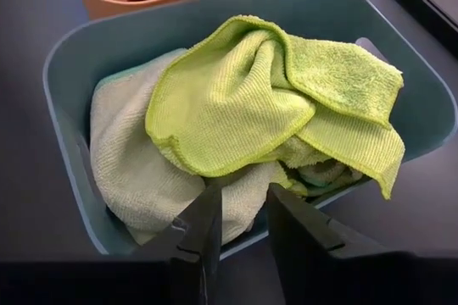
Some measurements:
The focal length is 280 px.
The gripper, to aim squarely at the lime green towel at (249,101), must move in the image up.
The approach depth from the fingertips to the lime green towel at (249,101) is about 66 mm.
